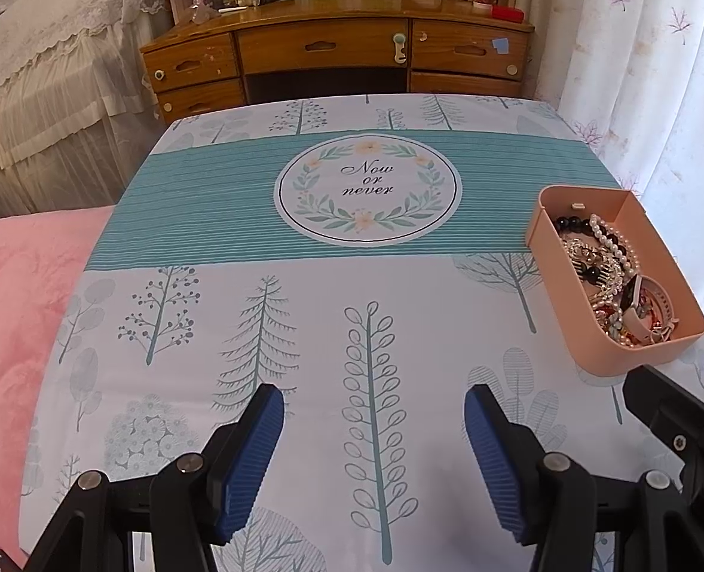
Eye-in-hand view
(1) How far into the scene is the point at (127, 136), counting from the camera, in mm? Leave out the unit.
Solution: 1039
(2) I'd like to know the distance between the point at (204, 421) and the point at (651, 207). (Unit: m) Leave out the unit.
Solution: 0.630
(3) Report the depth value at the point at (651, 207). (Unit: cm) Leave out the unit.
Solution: 41.4
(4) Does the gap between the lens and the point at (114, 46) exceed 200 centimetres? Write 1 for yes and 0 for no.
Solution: 0
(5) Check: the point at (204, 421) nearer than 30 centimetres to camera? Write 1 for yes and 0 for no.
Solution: 1
